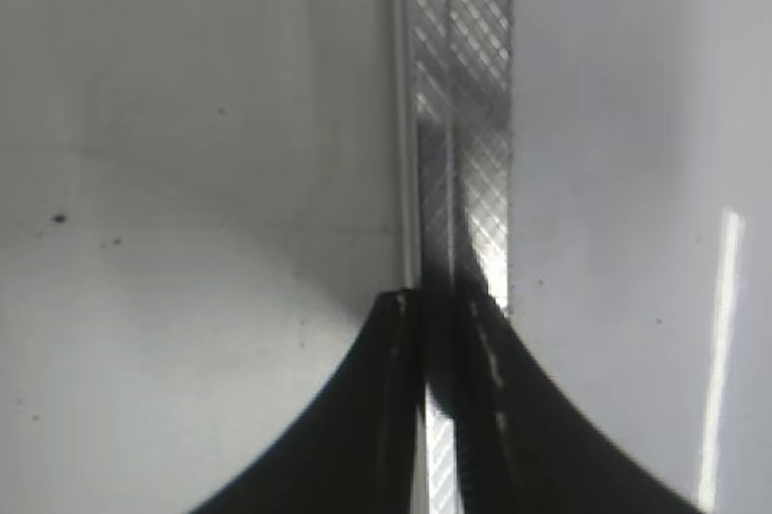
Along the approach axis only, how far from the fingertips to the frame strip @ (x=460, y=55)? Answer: Approx. 0.3 in.
